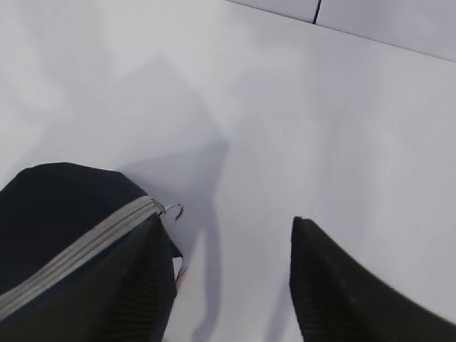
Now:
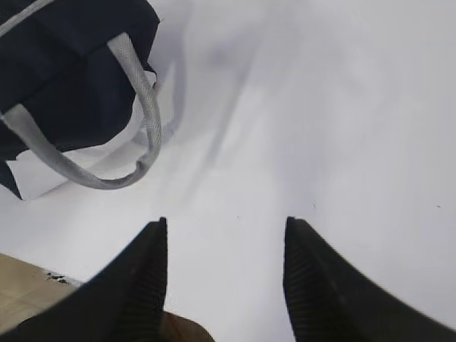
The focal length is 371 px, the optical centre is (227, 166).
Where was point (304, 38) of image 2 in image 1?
[378, 193]
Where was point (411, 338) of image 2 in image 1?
on the gripper
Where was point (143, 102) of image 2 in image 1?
out of view
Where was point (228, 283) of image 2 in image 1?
out of view
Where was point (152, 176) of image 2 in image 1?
out of view
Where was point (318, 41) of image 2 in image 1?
[398, 198]
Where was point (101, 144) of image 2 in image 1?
out of view
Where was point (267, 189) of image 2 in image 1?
out of view
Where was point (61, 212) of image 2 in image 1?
out of view
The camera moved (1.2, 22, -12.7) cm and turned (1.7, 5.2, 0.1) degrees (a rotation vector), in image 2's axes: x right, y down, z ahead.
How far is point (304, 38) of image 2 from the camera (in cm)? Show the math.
Same point in image 1: (378, 193)
Lens distortion: small
With the camera's turn undone = (378, 193) rotated by (-1.7, -5.2, -0.1) degrees = (340, 203)
Disparity in y = 203 - 38 = 165 px
Pixels from centre = 203 - 166 = 37 px
Depth = (focal length × move down - pixels from centre × move ahead) / disparity = (371 × 22 - 37 × (-12.7)) / 165 = (8162 - (-469.9)) / 165 = 8631.9 / 165 = 52.3 cm
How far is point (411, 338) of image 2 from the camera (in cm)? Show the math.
Same point in image 1: it moves with the camera, so can't triangulate
Depth by eye ≈ 6.1 cm
